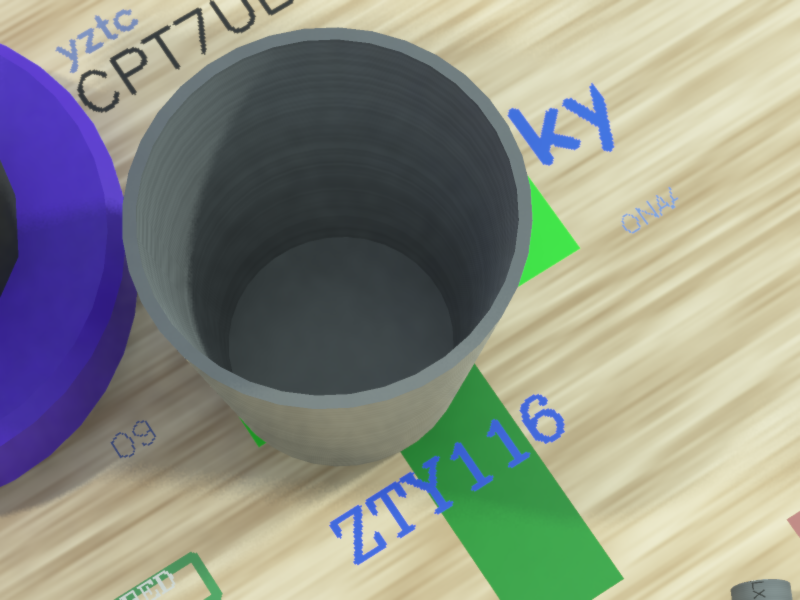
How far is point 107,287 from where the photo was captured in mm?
582

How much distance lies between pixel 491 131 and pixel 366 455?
96 mm

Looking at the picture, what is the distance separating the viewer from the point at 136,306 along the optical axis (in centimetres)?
61.6

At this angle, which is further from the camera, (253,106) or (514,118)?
(514,118)

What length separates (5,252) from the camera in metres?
0.572

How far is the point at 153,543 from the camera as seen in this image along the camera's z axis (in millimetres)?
595

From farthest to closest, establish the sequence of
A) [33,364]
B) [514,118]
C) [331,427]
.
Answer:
[514,118]
[33,364]
[331,427]

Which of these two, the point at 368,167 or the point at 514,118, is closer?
the point at 368,167

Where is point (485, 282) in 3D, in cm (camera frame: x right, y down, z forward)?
(2.0, -0.4, 56.4)

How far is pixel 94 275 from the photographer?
0.582 metres

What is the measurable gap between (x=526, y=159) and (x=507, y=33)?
36 millimetres

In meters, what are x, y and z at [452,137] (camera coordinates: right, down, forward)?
(0.012, -0.037, 0.554)

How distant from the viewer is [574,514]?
0.596 metres

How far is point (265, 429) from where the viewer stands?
0.566 meters

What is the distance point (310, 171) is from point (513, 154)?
2.91 inches

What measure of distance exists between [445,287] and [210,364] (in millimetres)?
106

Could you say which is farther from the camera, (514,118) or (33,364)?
(514,118)

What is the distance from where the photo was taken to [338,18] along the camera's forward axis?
643 mm

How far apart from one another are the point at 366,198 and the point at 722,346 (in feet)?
0.318

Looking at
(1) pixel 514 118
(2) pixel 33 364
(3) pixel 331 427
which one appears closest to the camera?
(3) pixel 331 427

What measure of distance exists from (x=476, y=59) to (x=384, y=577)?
0.140 m

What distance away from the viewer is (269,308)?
611 millimetres

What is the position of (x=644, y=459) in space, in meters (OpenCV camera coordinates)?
(0.060, 0.039, 0.601)
